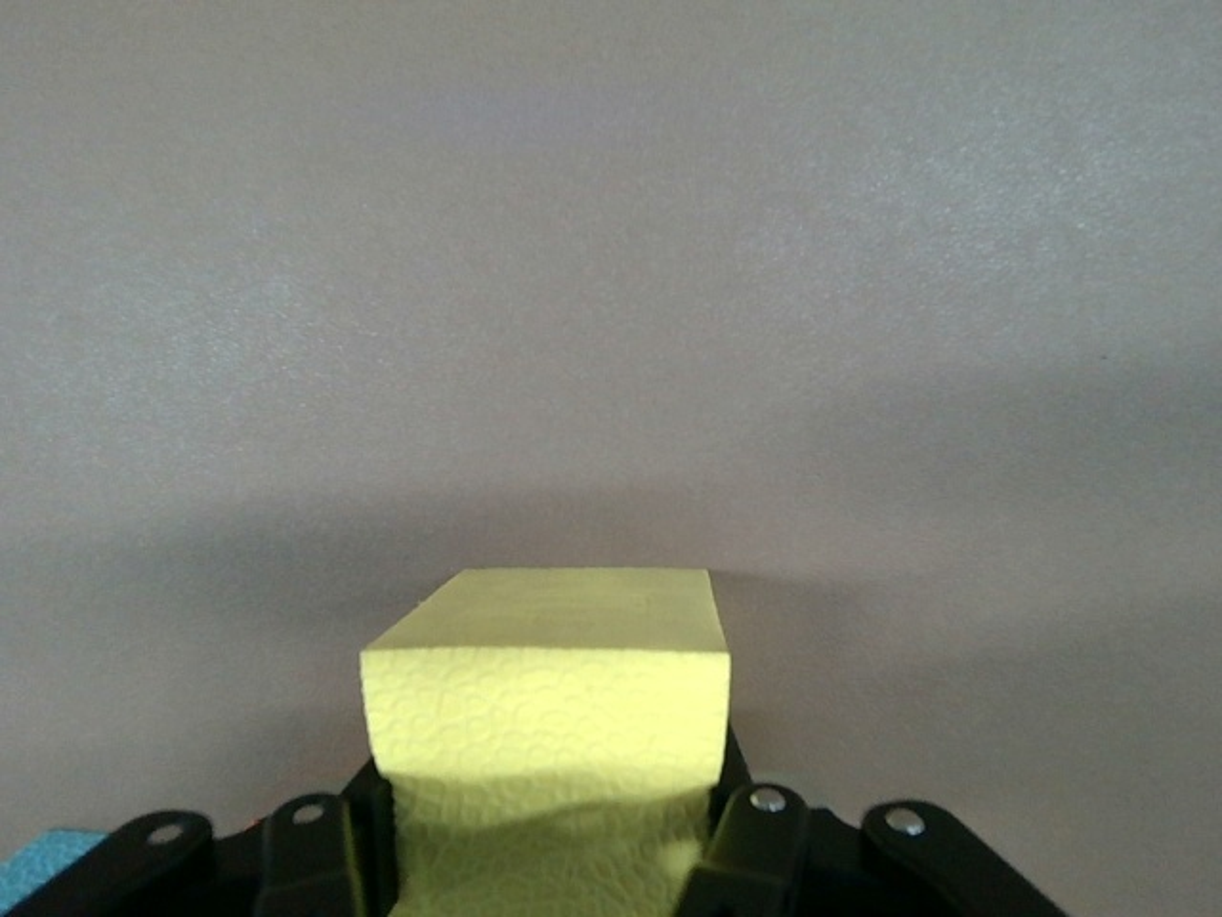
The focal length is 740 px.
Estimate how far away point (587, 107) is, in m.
0.17
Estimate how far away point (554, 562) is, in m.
0.18
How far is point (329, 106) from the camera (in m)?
0.17
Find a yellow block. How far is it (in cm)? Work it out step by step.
Location: (548, 705)
Opposite edges: (371, 743), (722, 743)
Size in the image = 722 - 371 = 351 px
True size ≈ 5.7 cm
Depth = focal length · true size / size in the image = 740 · 5.7 / 351 = 12.0 cm
